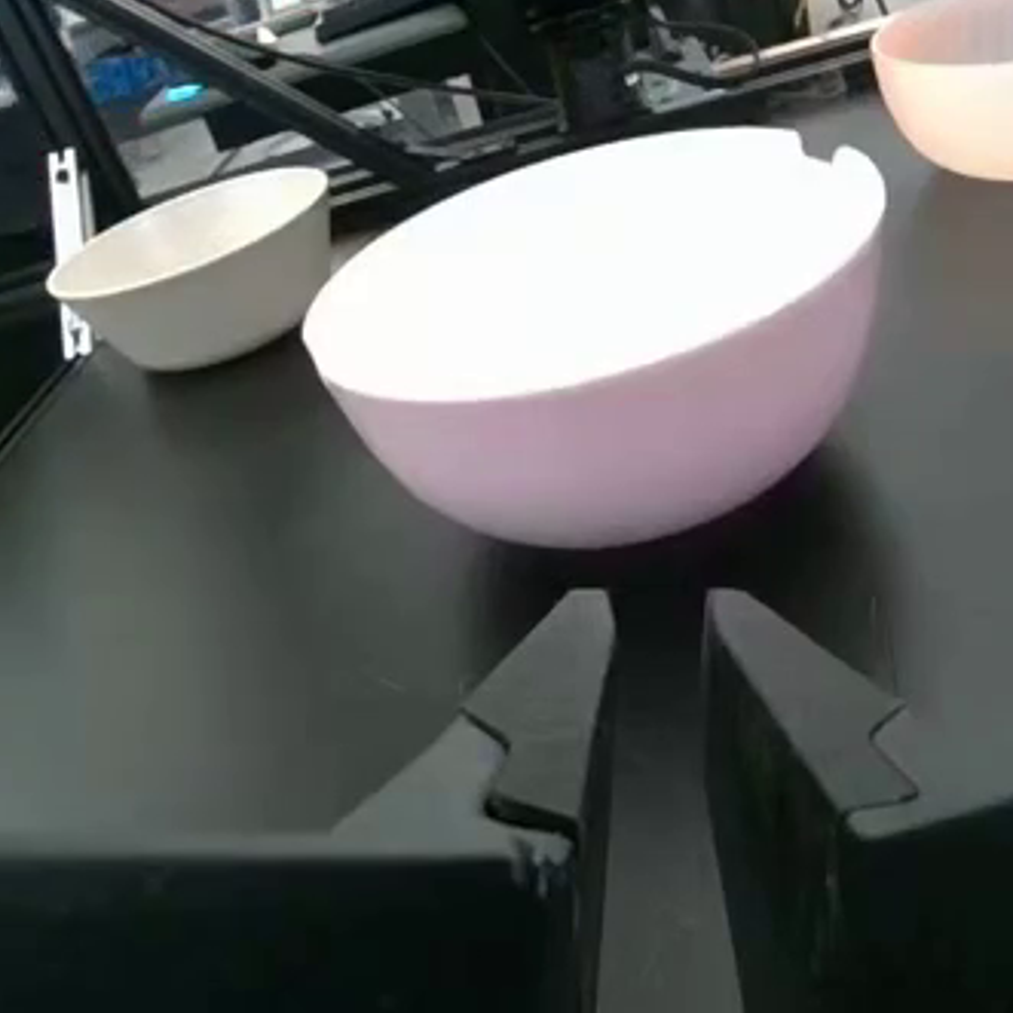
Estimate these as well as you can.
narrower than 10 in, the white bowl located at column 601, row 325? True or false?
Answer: true
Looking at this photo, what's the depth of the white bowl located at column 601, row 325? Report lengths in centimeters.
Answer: Close to 42 cm.
